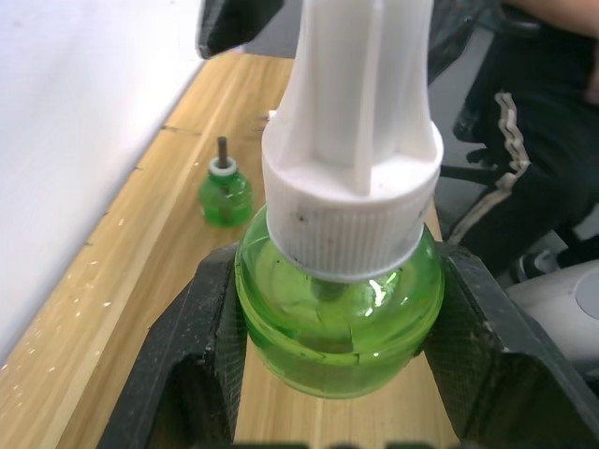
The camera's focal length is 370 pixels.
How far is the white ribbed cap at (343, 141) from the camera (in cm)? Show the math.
True span ≈ 2.8 cm
Edges: (263, 141), (441, 141)
Span in the image = 441 − 263 = 178 px
Distance from the camera = focal length × true span ÷ span in the image = 370 × 2.8 ÷ 178 = 5.8 cm
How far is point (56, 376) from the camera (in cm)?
22.8
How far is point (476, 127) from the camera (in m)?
0.939
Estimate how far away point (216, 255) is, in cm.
8.0
